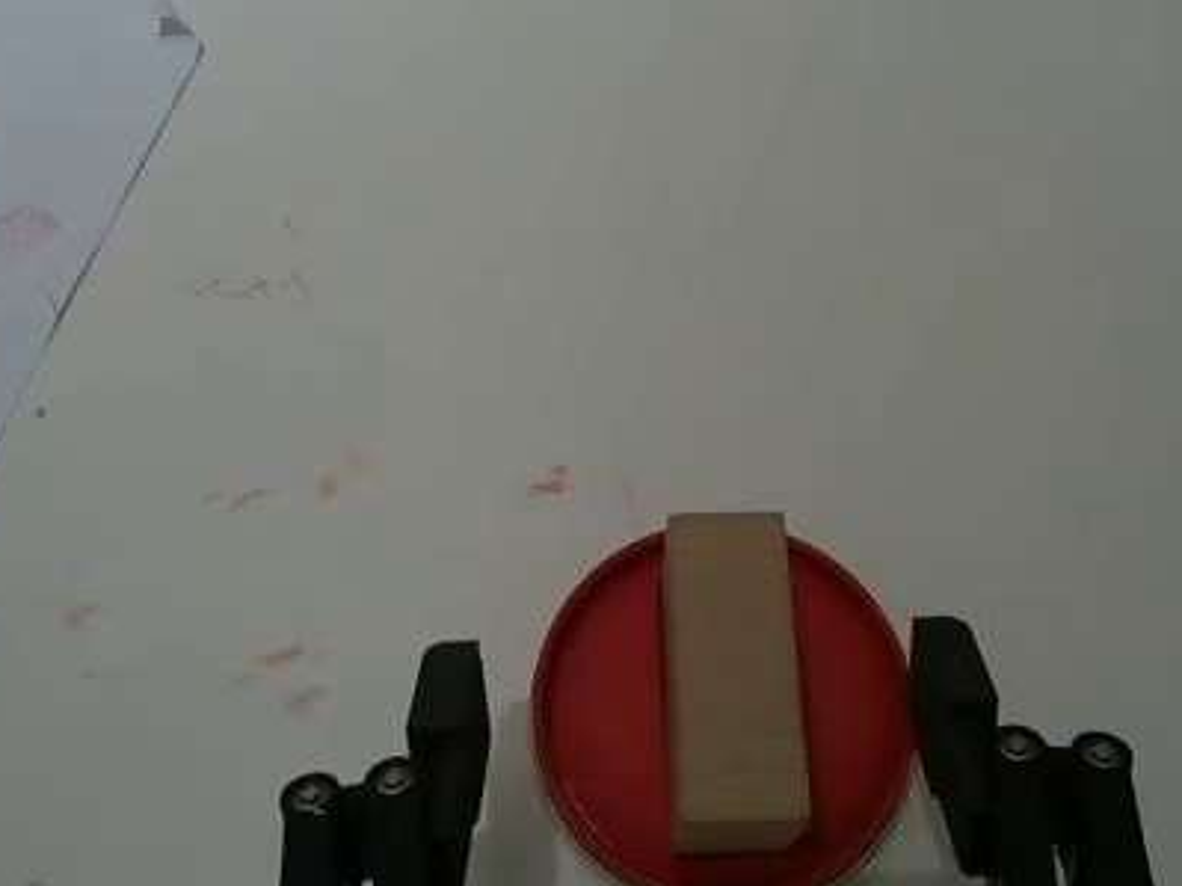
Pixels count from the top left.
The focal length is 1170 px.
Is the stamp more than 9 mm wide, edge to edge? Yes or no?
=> yes
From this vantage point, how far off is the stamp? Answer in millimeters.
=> 175 mm
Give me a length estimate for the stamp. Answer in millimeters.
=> 51 mm
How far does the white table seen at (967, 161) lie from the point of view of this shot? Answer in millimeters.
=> 274 mm
